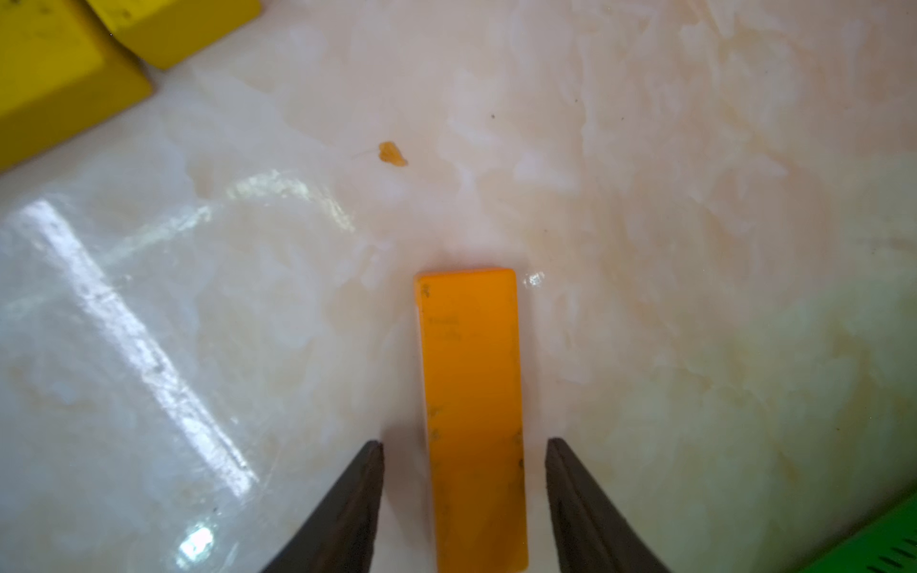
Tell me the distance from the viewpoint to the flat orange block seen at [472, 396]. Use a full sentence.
From the look of it, the flat orange block seen at [472, 396] is 92 mm from the camera.

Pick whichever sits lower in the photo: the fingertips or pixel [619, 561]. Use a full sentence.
In the photo, pixel [619, 561] appears lower than the fingertips.

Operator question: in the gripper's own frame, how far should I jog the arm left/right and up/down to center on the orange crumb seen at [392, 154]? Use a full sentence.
To line the gripper up with the orange crumb seen at [392, 154] in its own frame, it should move 20 mm left and 77 mm up.

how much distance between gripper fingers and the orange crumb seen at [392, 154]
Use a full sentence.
Measured at the fingertips, my distance to the orange crumb seen at [392, 154] is 88 mm.

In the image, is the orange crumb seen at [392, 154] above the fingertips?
Yes.

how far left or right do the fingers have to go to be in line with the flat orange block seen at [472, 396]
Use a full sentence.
The left/right displacement of the flat orange block seen at [472, 396] relative to the tool tip is 4 mm right.

